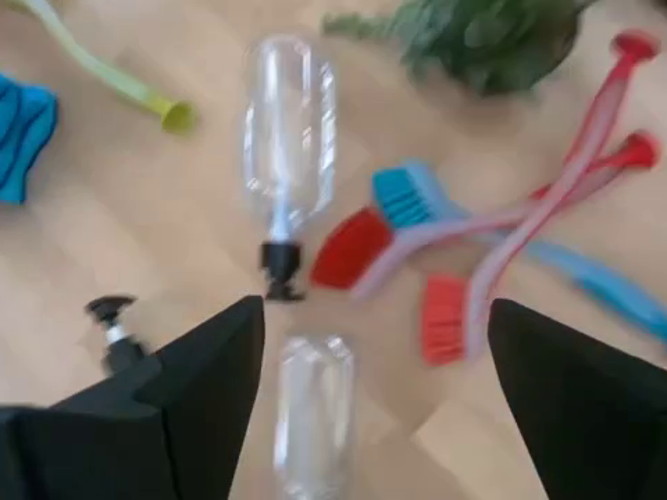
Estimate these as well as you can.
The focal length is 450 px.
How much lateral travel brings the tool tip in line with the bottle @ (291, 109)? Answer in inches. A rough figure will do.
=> About 2 in to the left.
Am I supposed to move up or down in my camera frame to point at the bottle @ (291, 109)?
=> Up, toward the bottle @ (291, 109).
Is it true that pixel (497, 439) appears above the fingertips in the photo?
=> No.
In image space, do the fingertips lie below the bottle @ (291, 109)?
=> Yes.
